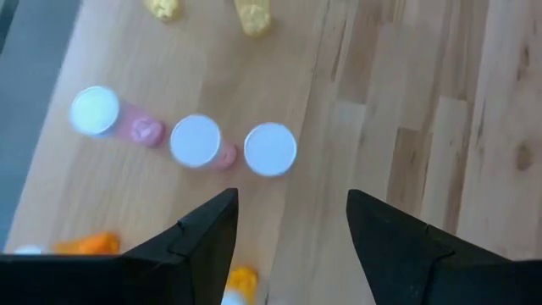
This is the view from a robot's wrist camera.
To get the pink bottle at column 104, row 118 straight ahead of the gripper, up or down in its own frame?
up
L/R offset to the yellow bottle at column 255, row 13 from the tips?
left: 24 mm
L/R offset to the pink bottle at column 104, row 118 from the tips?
left: 99 mm
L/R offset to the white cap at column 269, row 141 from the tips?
left: 12 mm
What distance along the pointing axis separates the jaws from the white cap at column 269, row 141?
about 53 mm
